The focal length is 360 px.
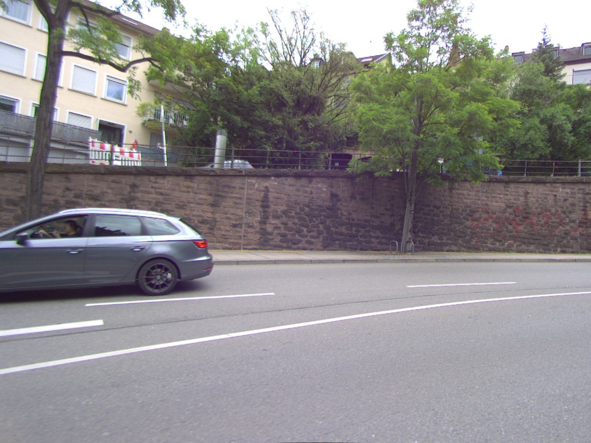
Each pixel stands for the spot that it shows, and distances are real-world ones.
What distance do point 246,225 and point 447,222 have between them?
9667 mm

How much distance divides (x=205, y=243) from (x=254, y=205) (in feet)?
28.1

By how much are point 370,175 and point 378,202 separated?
4.15 ft

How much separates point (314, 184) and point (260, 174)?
2.47 meters

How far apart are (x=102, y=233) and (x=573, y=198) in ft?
68.6

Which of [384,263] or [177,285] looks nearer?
[177,285]

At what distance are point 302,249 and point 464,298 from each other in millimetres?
8691

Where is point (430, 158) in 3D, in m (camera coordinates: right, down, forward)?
(5.21, -2.34, 13.70)

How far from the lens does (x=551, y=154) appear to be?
25.6 meters

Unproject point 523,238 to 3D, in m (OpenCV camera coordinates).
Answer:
(11.43, 0.80, 17.46)

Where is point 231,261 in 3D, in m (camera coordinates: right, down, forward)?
(-1.83, 1.12, 10.68)

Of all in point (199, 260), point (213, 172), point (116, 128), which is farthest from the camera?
point (116, 128)

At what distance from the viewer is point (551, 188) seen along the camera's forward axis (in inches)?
703

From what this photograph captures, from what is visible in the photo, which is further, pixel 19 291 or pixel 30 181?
pixel 30 181

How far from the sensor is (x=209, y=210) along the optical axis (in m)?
14.8

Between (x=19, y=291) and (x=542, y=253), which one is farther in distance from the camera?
(x=542, y=253)

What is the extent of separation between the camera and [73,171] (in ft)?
42.9

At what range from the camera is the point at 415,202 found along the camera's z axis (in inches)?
678

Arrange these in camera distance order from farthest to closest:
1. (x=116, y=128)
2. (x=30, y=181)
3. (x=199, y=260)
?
(x=116, y=128)
(x=30, y=181)
(x=199, y=260)

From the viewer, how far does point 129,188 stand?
45.2 ft

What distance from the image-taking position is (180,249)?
6635mm

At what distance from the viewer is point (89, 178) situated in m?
13.3

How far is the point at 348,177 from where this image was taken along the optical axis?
16.8 metres
